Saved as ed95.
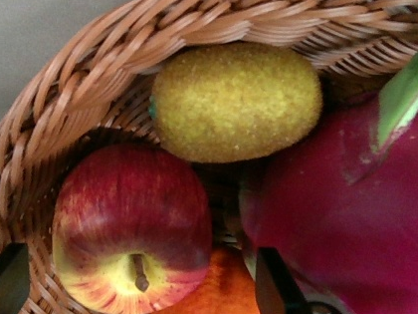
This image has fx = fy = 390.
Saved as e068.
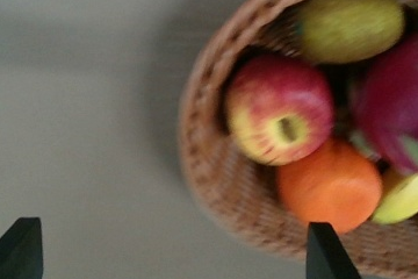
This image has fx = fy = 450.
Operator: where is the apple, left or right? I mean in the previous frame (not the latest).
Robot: Left.
